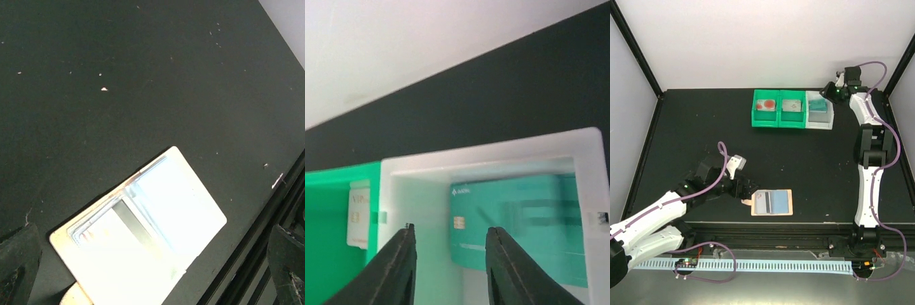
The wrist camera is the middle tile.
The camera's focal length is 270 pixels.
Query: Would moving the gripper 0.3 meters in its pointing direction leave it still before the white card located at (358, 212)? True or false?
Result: false
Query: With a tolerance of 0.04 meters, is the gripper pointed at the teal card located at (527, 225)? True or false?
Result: false
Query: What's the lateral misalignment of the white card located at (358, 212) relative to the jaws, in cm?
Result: 8.6 centimeters left
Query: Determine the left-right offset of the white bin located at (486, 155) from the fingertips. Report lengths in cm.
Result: 1.7 centimeters right
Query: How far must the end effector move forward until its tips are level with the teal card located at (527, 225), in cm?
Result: 5.5 centimeters
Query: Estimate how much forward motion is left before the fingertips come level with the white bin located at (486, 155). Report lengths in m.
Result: 0.041 meters
